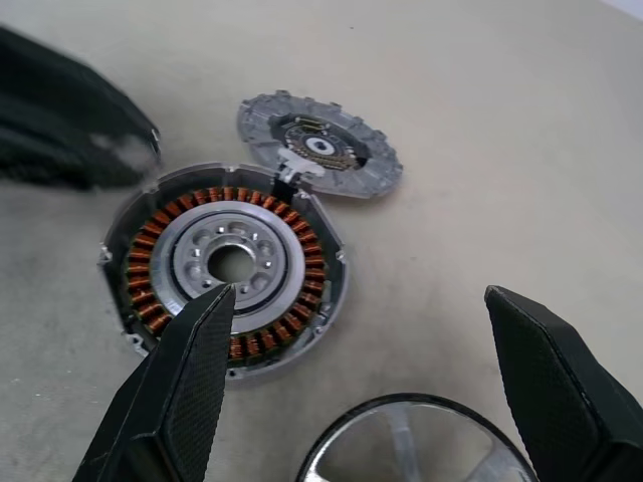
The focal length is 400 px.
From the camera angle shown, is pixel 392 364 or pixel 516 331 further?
pixel 392 364

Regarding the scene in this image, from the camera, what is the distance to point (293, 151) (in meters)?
0.17

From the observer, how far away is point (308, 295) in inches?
5.27

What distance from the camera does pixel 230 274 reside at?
0.14m

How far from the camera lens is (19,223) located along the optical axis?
143 millimetres

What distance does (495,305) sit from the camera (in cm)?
9.6

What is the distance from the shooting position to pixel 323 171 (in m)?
0.16

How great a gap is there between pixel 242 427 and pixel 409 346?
6.7 cm

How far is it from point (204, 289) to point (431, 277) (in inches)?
3.85

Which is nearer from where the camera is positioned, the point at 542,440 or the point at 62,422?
the point at 542,440

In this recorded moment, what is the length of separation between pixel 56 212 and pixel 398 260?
13.7 centimetres

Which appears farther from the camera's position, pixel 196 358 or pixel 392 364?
pixel 392 364

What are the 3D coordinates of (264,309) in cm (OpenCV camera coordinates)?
(-1.6, 2.2, 12.7)

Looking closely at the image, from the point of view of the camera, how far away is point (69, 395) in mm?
118

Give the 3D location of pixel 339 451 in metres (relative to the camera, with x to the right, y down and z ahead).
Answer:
(0.008, 0.067, 0.125)

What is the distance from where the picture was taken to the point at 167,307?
12.0 centimetres

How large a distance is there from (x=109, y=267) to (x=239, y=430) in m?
0.07

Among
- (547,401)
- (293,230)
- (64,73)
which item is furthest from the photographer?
(293,230)

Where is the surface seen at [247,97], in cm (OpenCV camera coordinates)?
(-3.7, -8.0, 21.9)

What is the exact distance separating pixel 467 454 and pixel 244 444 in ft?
0.24

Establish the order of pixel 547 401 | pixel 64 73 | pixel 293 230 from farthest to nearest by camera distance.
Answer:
pixel 293 230 > pixel 64 73 > pixel 547 401

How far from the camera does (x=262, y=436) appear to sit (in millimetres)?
124
